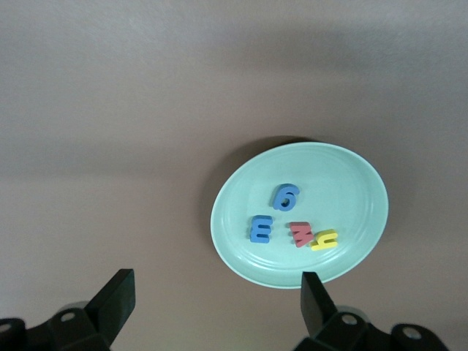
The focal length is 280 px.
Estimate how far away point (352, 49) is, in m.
0.263
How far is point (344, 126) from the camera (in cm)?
29.8
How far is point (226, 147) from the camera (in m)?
0.304
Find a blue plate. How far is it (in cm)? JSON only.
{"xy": [341, 197], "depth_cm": 33.3}
